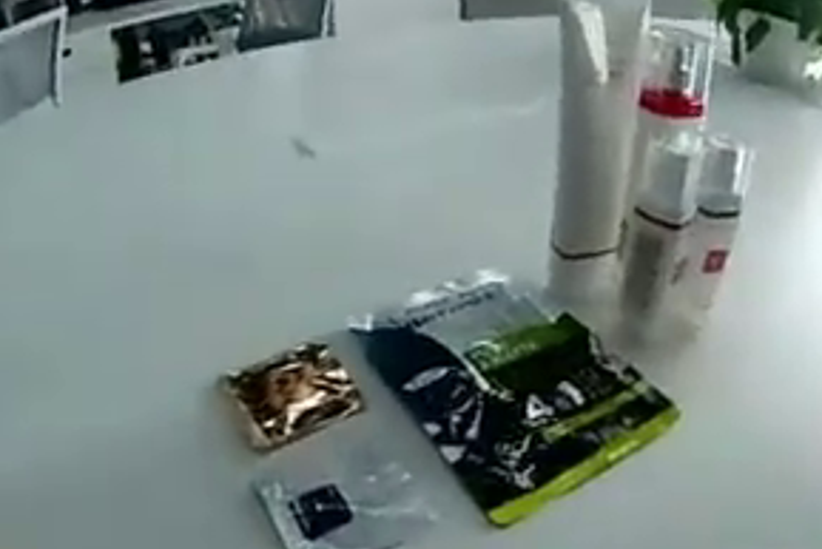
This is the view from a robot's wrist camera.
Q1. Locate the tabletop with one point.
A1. x=58, y=342

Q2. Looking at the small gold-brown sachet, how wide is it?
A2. ~6.0cm.

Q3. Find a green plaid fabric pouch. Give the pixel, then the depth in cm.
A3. Green plaid fabric pouch not visible.

